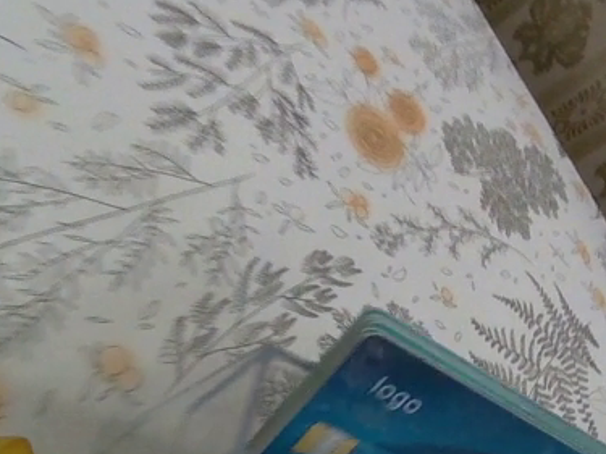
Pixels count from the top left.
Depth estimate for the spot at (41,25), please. 0.247 m
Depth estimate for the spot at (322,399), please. 0.119 m
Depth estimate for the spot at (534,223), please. 0.405 m
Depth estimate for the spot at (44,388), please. 0.189 m
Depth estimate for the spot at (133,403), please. 0.202 m
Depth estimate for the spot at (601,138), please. 0.518 m
